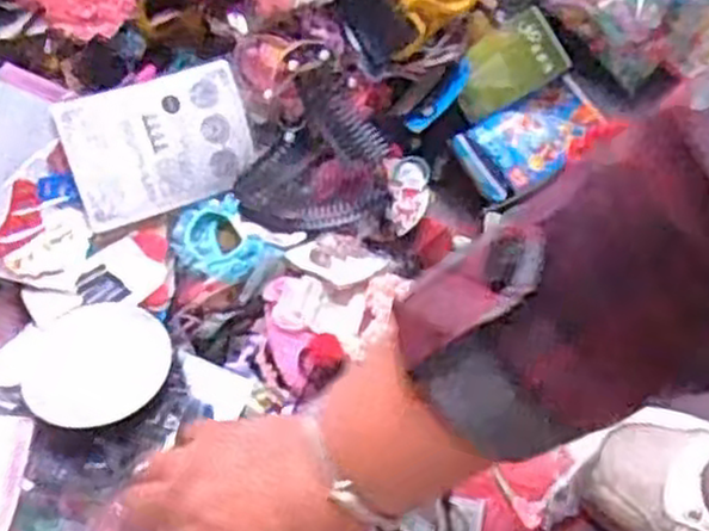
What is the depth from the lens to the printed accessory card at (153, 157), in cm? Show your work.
Opposite edges: (71, 172), (246, 112)
Real size across the line of sight: about 13.6 cm
Size in pixels = sqrt((246 - 71)^2 + (172 - 112)^2) = 185 px
Focal length: about 930 px
Distance from the camera = focal length * real size / size in pixels = 930 * 13.6 / 185 = 68.4 cm
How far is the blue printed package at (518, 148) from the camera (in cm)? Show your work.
Opposite edges: (471, 180), (598, 107)
Real size across the line of sight: about 10.8 cm
Size in pixels = sqrt((598 - 471)^2 + (180 - 107)^2) = 146 px
Distance from the camera = focal length * real size / size in pixels = 930 * 10.8 / 146 = 68.8 cm
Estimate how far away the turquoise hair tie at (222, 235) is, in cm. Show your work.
Opposite edges: (185, 208), (246, 279)
Real size across the line of sight: about 6.7 cm
Size in pixels = sqrt((246 - 185)^2 + (279 - 208)^2) = 94 px
Distance from the camera = focal length * real size / size in pixels = 930 * 6.7 / 94 = 66.3 cm
